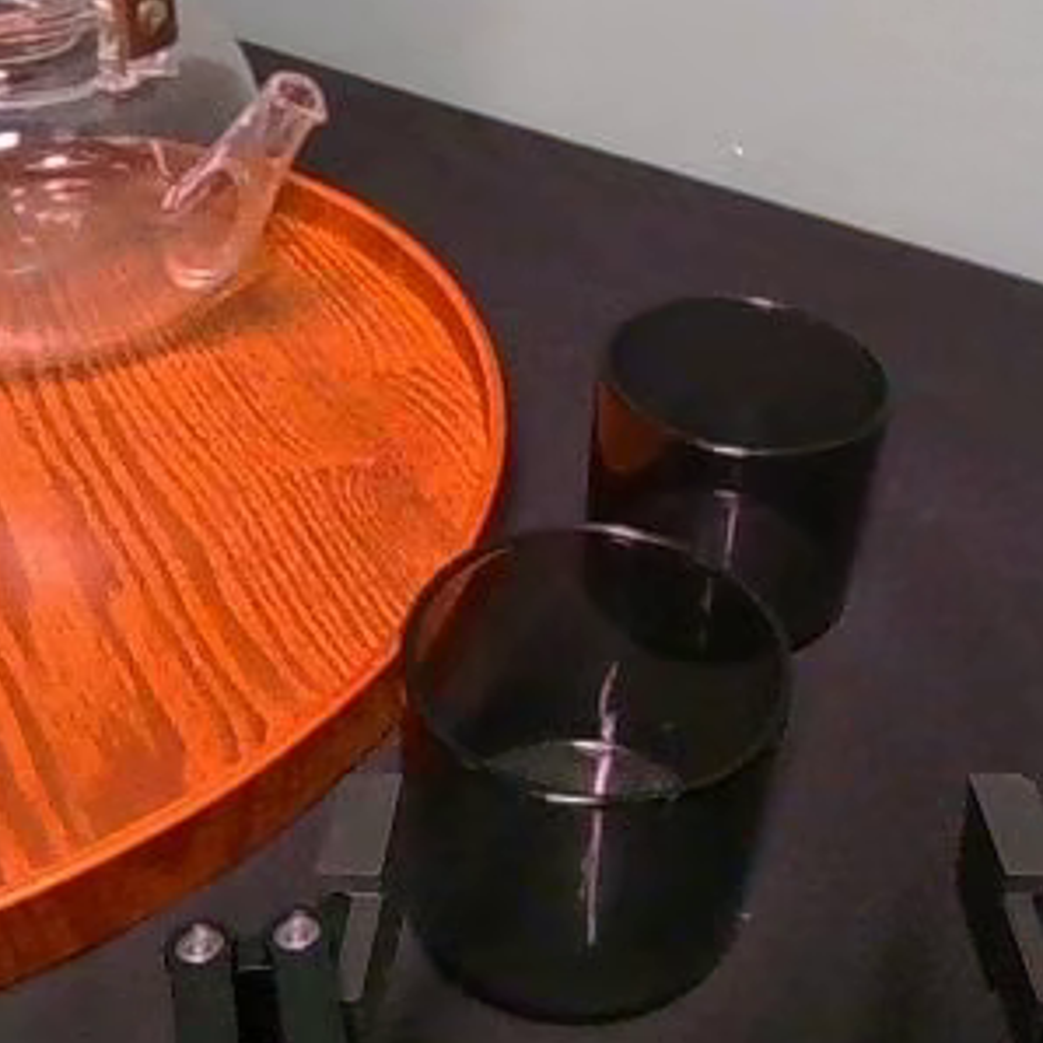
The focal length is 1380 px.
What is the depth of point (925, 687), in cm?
30.7
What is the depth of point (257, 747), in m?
0.272
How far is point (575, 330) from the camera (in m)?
0.421
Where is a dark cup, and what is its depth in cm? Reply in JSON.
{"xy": [596, 680], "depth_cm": 27.4}
